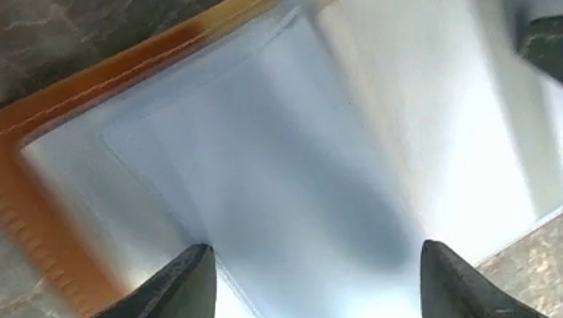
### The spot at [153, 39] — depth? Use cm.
The spot at [153, 39] sits about 14 cm away.

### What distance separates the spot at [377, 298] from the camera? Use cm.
I'd say 17 cm.

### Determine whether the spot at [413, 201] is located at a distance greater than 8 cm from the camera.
Yes

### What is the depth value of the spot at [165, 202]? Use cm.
About 15 cm.

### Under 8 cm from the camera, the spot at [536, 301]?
No

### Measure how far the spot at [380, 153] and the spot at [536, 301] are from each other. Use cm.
10 cm

